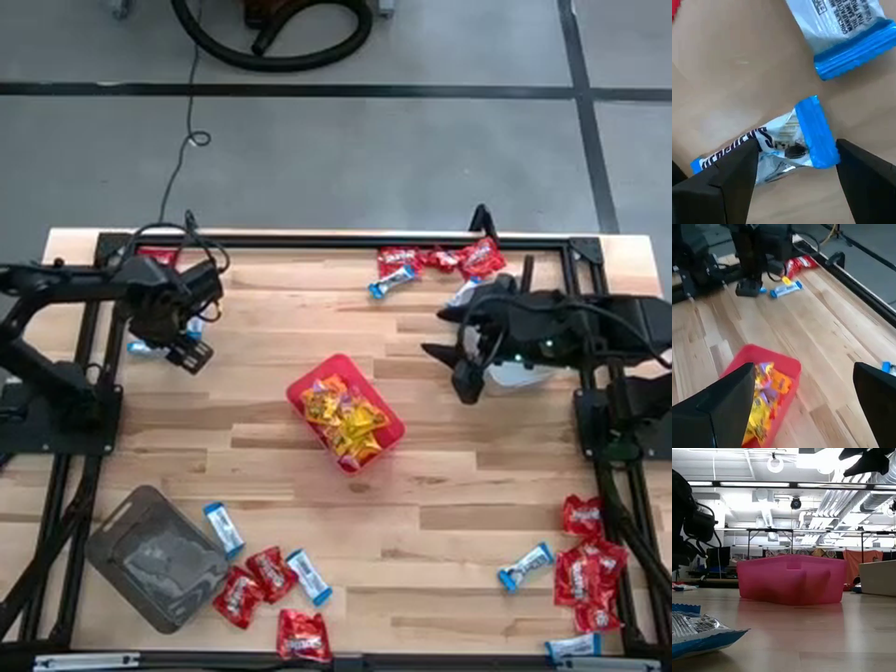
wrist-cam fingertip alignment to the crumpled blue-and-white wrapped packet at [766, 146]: left 1.7 cm / up 0.4 cm
